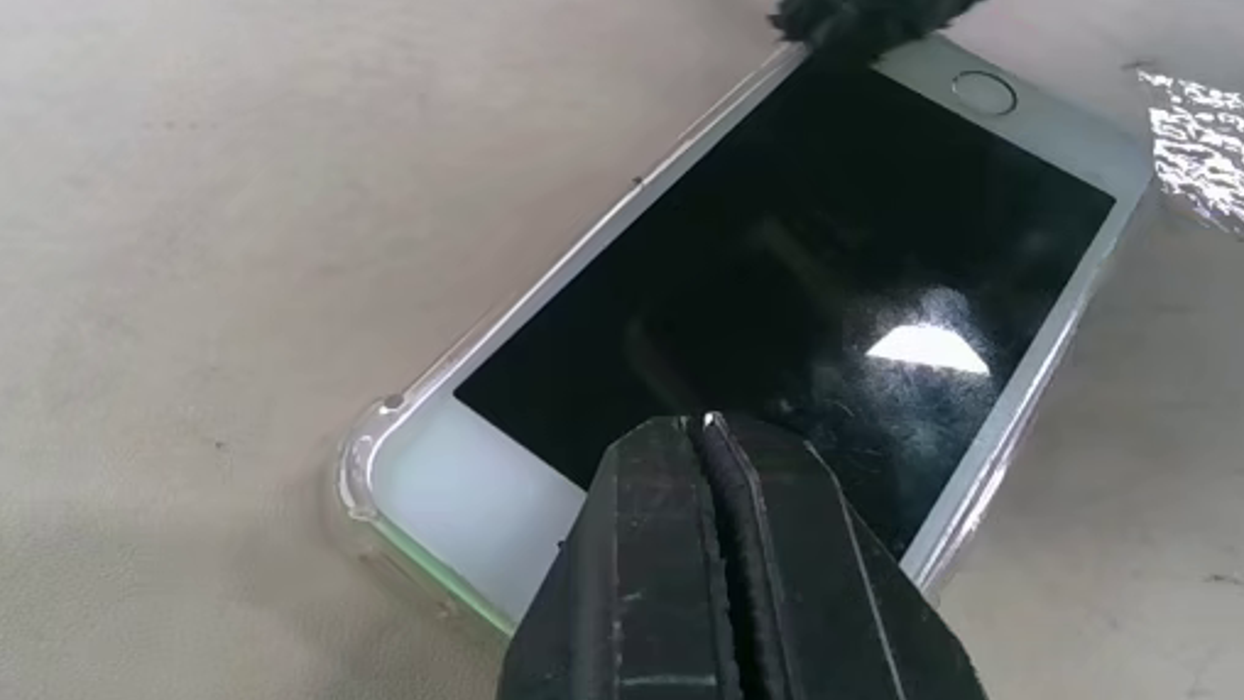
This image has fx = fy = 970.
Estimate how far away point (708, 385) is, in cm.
11.5
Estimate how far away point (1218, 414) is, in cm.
13.1
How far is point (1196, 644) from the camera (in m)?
0.109
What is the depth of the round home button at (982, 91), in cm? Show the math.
Real size ≈ 1.2 cm
Endpoints: (950, 81), (1015, 103)
Apparent size = √((1015 − 950)² + (103 − 81)²) = 69 px
Depth = focal length × real size ÷ apparent size = 970 × 1.2 ÷ 69 = 16.9 cm
